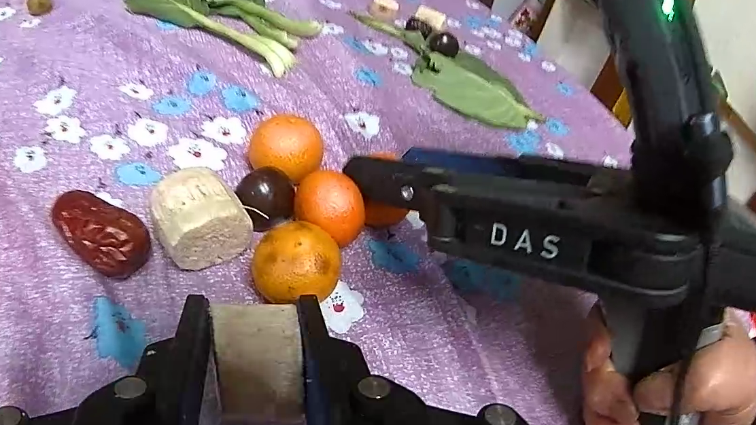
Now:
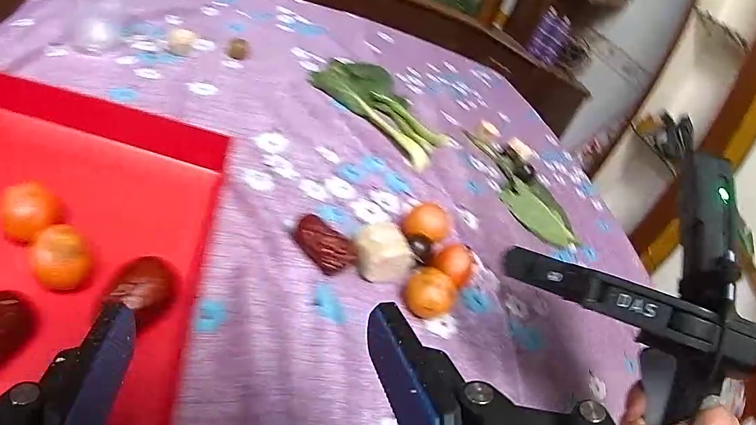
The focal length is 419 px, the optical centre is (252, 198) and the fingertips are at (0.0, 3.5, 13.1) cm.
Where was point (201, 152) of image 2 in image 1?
out of view
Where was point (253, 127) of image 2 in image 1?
[38, 89]
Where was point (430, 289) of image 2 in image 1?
[288, 258]
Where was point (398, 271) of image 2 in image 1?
[229, 242]
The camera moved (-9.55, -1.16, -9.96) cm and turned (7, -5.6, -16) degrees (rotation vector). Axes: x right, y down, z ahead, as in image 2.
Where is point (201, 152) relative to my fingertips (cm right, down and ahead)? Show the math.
In image 1: out of view, so can't triangulate
Estimated depth ≈ 28.7 cm
Right of the camera = (x - centre x) × depth / focal length = (201 - 252) × 28.7 / 419 = -3.5 cm
Down from the camera = (y - centre y) × depth / focal length = (152 - 198) × 28.7 / 419 = -3.2 cm
From the fingertips = (right, down, depth) - fingertips = (-3.5, -3.2, 28.7) - (0.0, 3.5, 13.1) = (-3.5, -6.7, 15.6) cm
Is that point where the fingertips would close? no
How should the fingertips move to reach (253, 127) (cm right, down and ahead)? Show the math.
In image 1: (38, 89)
Lens distortion: too large to triangulate
Estimated depth ≈ 35.7 cm
Right of the camera = (x - centre x) × depth / focal length = (253 - 252) × 35.7 / 419 = 0.1 cm
Down from the camera = (y - centre y) × depth / focal length = (127 - 198) × 35.7 / 419 = -6.0 cm
From the fingertips = (right, down, depth) - fingertips = (0.1, -6.0, 35.7) - (0.0, 3.5, 13.1) = (0.1, -9.5, 22.6) cm
Is that point where the fingertips would close? no
